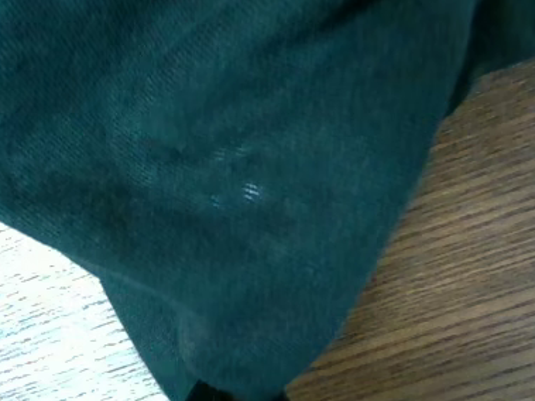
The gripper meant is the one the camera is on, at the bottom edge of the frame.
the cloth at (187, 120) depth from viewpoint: 7.7 cm.
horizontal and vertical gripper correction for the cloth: Left: 0.8 cm, up: 5.5 cm.
